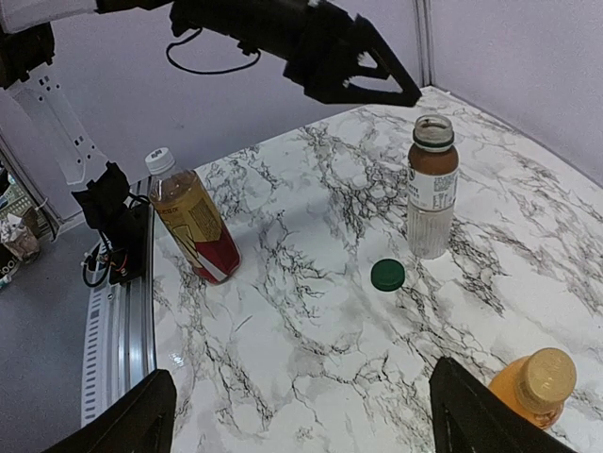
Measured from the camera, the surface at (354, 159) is 55.8 cm away.
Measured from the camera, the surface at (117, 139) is 62.5 cm away.
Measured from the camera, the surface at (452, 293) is 32.8 cm away.
